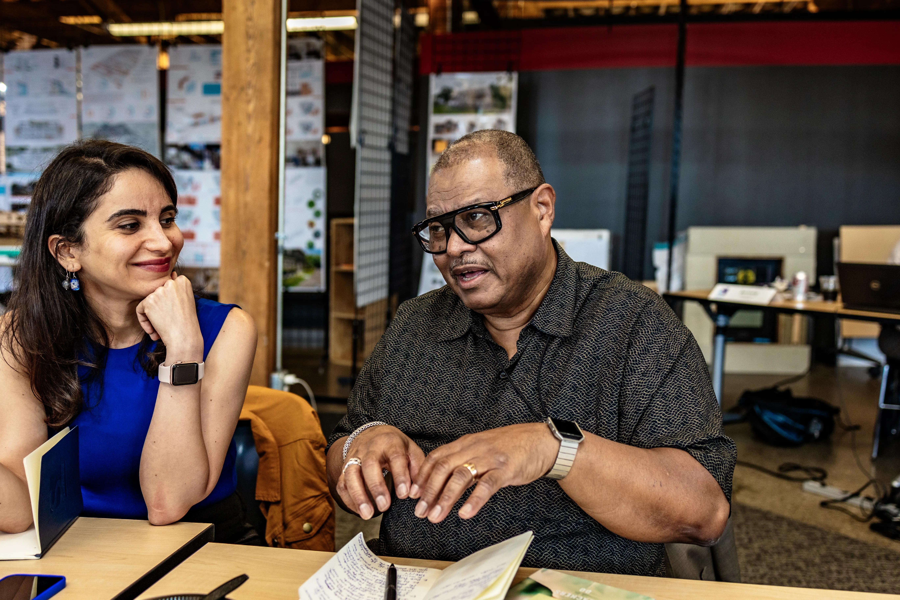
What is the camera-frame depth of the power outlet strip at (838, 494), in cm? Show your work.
Opposite edges: (802, 484), (873, 506)
Real span across the line of sight ~ 38.7 cm
Span in the image = sqrt((873 - 802)**2 + (506 - 484)**2) = 74 px
Focal length ~ 670 px
Depth = focal length * real span / span in the image = 670 * 38.7 / 74 = 350.4 cm
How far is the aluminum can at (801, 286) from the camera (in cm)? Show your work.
Opposite edges: (800, 270), (800, 301)
Real span across the line of sight ~ 20.0 cm
Span in the image = 301 - 270 = 31 px
Depth = focal length * real span / span in the image = 670 * 20.0 / 31 = 432.3 cm
